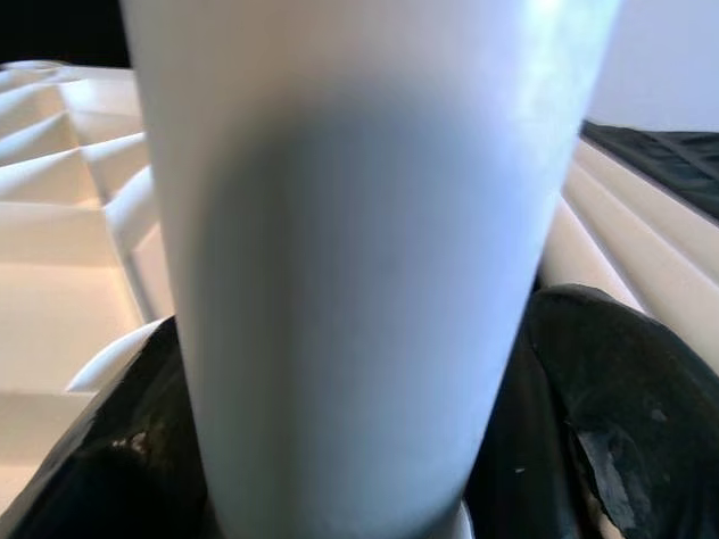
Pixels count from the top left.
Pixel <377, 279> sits 4.9 cm from the camera.
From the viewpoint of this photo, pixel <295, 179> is 4.5 cm away.
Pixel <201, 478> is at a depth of 6.2 cm.
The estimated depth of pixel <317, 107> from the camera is 4.2 cm.
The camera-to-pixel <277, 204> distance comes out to 4.6 cm.
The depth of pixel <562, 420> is 6.2 cm.
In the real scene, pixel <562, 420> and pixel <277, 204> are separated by 4.8 cm, point to point.
